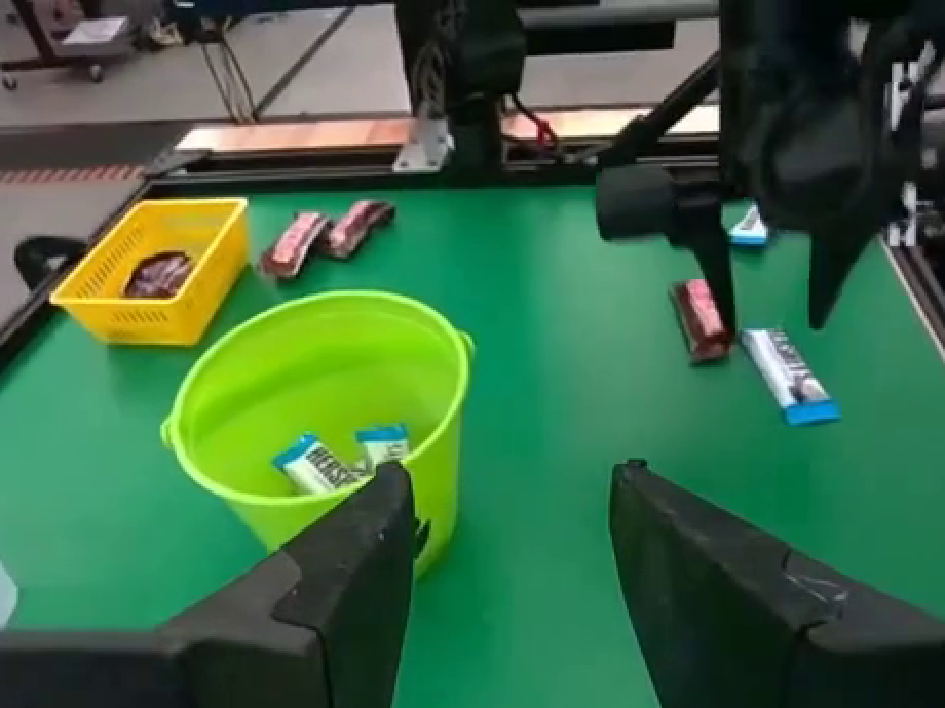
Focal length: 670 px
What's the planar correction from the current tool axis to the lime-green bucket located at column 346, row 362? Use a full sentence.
The in-plane displacement from the gripper axis to the lime-green bucket located at column 346, row 362 amounts to 3.0 inches to the left and 3.0 inches down.

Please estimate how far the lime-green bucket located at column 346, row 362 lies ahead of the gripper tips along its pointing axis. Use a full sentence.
Along the gripper's pointing direction, the lime-green bucket lies ahead of the fingertips by 11.3 inches.

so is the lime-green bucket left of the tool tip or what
Yes

